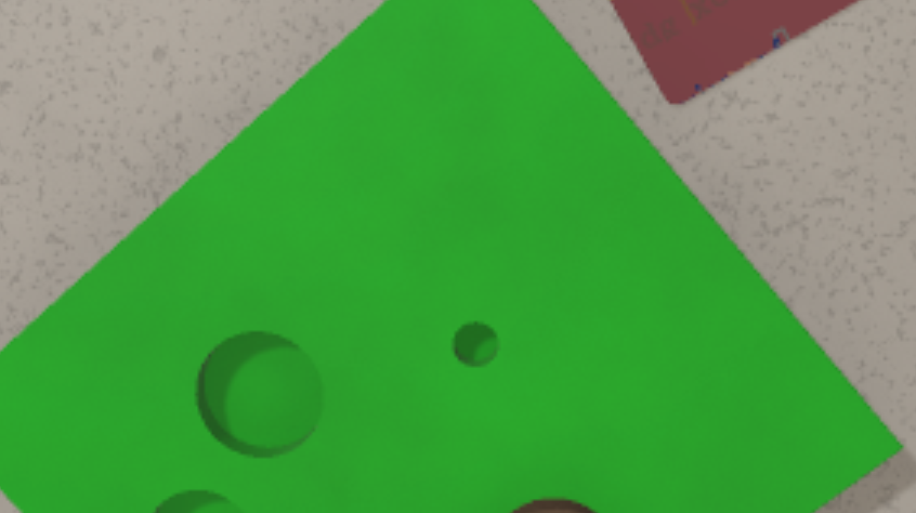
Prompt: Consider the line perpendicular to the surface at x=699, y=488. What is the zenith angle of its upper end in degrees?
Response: 0 degrees

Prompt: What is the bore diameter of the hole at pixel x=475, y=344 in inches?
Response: 0.4 in

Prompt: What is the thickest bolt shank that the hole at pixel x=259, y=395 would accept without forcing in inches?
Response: 1.3 in

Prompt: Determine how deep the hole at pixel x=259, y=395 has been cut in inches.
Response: 0.3 in

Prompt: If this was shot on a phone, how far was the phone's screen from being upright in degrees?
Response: 82 degrees

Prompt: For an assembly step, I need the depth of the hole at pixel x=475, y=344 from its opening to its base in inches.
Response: 0.3 in

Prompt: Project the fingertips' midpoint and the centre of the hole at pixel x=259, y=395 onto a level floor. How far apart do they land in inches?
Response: 1.5 in

